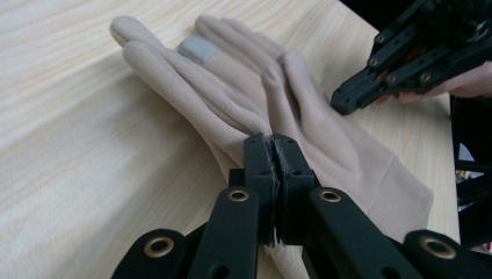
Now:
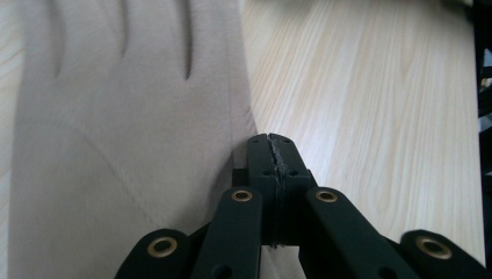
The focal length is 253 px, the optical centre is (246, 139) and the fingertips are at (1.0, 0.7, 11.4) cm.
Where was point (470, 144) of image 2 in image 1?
[451, 207]
